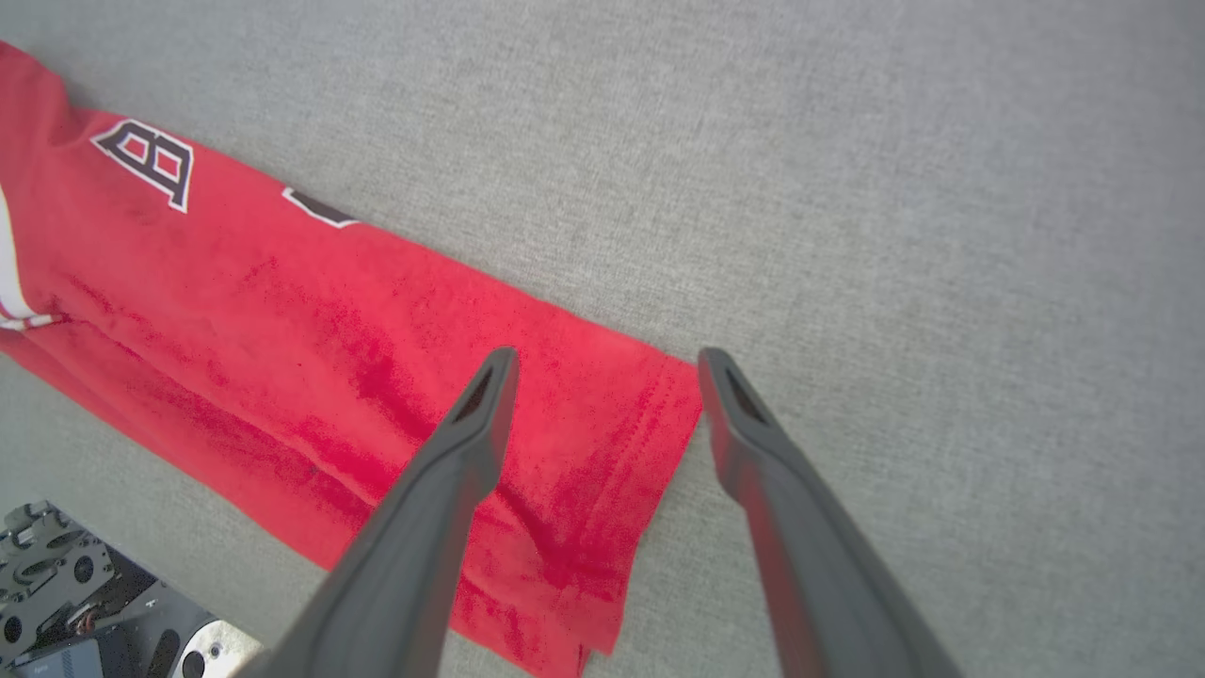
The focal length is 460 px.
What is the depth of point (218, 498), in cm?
18.6
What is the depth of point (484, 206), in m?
0.185
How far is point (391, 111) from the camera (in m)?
0.200
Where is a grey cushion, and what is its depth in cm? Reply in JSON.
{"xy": [868, 191], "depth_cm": 17.0}
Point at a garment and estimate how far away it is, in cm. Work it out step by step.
Pixel: (261, 332)
Opposite edges: (232, 502), (363, 223)
Apparent size = √((363 - 232)² + (502 - 223)²) = 308 px
True size ≈ 11.9 cm
Distance = focal length · true size / apparent size = 460 · 11.9 / 308 = 17.8 cm
